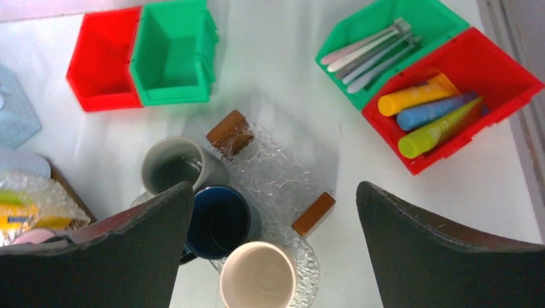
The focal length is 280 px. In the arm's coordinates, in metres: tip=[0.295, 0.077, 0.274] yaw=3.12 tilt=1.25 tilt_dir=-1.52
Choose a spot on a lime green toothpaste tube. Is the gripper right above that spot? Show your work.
Lime green toothpaste tube: pixel (421, 140)
Going straight down, the gripper lands at: (305, 224)
Offset right in the image ≈ 0.143 m
Offset up in the image ≈ 0.098 m
Image right, in the arm's axes = (cos(yaw), sin(yaw)) = (cos(3.12), sin(3.12)) = (-1.000, 0.022)
Image up, in the arm's axes = (-sin(yaw), cos(yaw)) = (-0.022, -1.000)
Move = offset right × image right + offset up × image up = 0.143 × (-1.000, 0.022) + 0.098 × (-0.022, -1.000) = (-0.145, -0.095) m
Target = tip + move = (0.295, 0.077) + (-0.145, -0.095) = (0.150, -0.018) m
Length of the move = √((-0.145)² + (-0.095)²) = 0.173 m
Lined up (within 0.02 m)? 0.173 ≥ 0.02, so no
